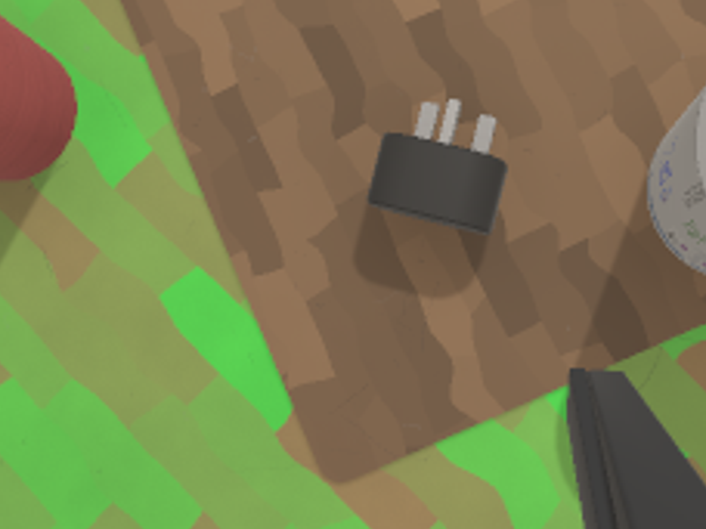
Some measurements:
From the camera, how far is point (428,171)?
12.8 inches.
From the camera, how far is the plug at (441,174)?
12.8 inches.
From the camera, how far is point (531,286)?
14.0 inches.
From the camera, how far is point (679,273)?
13.6 inches.
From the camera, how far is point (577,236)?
13.9 inches.
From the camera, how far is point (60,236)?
15.6 inches.
